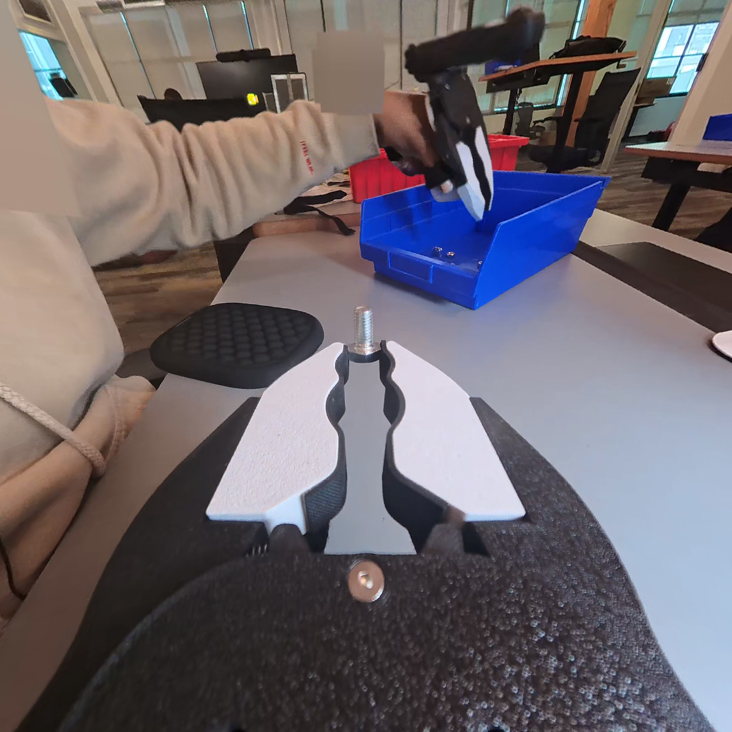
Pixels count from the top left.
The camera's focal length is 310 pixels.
[request] Can you measure the bench at pixel <554, 356> to the spot at <605, 411>? Reply in plain English.
[reply] That's roughly 72 mm.
[request] How far back from the lens is the spot at <148, 270>? Reply in plain English.
[reply] Close to 2880 mm.
[request] what's the real distance the spot at <148, 270> to the bolt at pixel <363, 328>
Reply in plain English.
[reply] It comes to 3541 mm.
[request] From the camera's point of view, which is nearer: the spot at <58, 715> or the bolt at pixel <363, 328>? Reply in plain English.
[reply] the spot at <58, 715>
